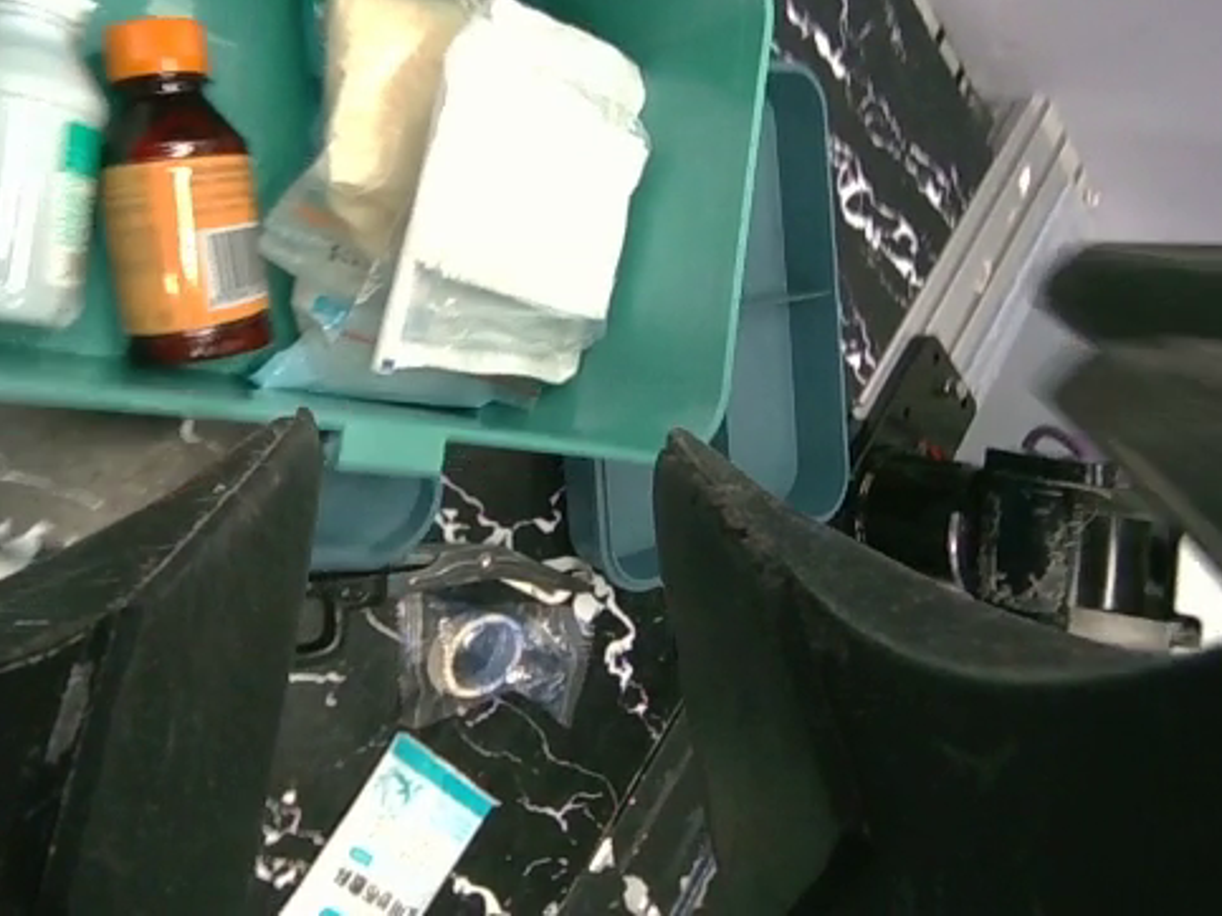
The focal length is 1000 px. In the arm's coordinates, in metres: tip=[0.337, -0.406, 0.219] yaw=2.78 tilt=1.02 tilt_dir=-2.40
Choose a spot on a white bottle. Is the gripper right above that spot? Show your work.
White bottle: at (3, 170)
Spot straight below the gripper: (148, 381)
Error right in the picture ~ -0.040 m
Error up in the picture ~ 0.055 m
Picture right, in the arm's axes = (cos(yaw), sin(yaw)) = (cos(2.78), sin(2.78)) = (-0.935, 0.354)
Picture up, in the arm's axes = (-sin(yaw), cos(yaw)) = (-0.354, -0.935)
Move = error right * picture right + error up * picture up = -0.040 * (-0.935, 0.354) + 0.055 * (-0.354, -0.935) = (0.018, -0.066) m
Goal = tip + move = (0.337, -0.406) + (0.018, -0.066) = (0.355, -0.472) m
Length of the move = sqrt(0.018**2 + (-0.066)**2) = 0.068 m
Lined up (within 0.02 m)? 0.068 >= 0.02, so no
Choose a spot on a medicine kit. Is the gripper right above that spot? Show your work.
Medicine kit: at (694, 132)
Spot straight below the gripper: (148, 381)
Error right in the picture ~ 0.149 m
Error up in the picture ~ 0.076 m
Picture right, in the arm's axes = (cos(yaw), sin(yaw)) = (cos(2.78), sin(2.78)) = (-0.935, 0.354)
Picture up, in the arm's axes = (-sin(yaw), cos(yaw)) = (-0.354, -0.935)
Move = error right * picture right + error up * picture up = 0.149 * (-0.935, 0.354) + 0.076 * (-0.354, -0.935) = (-0.166, -0.018) m
Goal = tip + move = (0.337, -0.406) + (-0.166, -0.018) = (0.171, -0.424) m
Length of the move = sqrt((-0.166)**2 + (-0.018)**2) = 0.167 m
Lined up (within 0.02 m)? 0.167 >= 0.02, so no
